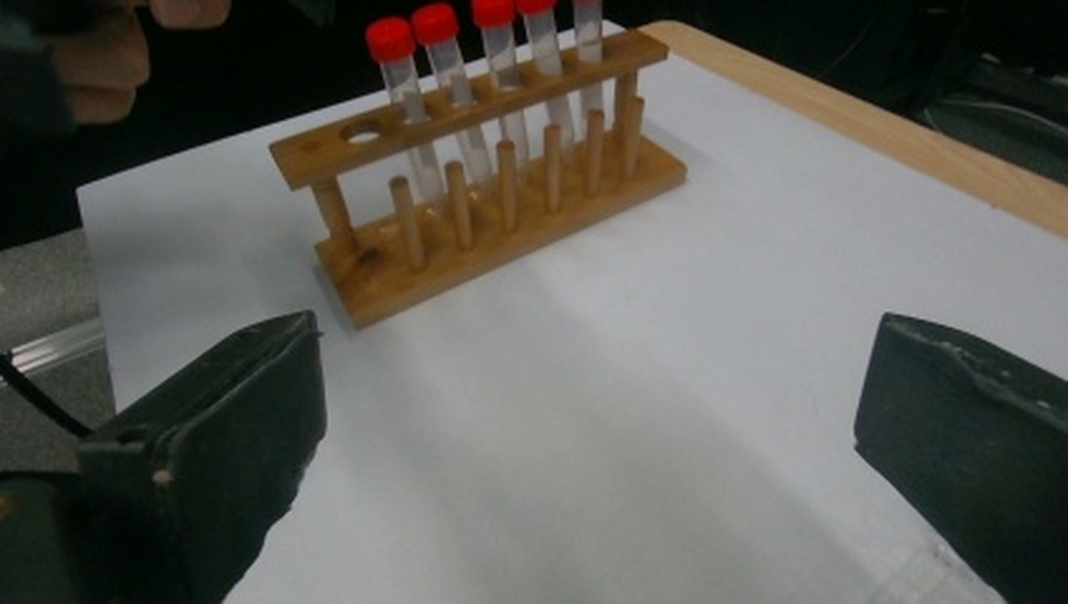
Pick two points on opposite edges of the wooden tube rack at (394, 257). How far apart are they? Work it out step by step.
Actual span ≈ 19.7 cm
Opposite edges: (327, 231), (637, 98)
Span in the image = sqrt((637 - 327)^2 + (231 - 98)^2) = 337 px
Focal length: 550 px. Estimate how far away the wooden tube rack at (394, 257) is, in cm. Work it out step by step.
Distance from the camera = focal length * actual span / span in the image = 550 * 19.7 / 337 = 32.2 cm
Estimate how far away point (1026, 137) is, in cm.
150.7
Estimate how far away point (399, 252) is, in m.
0.322
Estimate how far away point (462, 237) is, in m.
0.314
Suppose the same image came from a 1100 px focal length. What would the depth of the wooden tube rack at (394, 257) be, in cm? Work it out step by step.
Distance from the camera = focal length * actual span / span in the image = 1100 * 19.7 / 337 = 64.3 cm
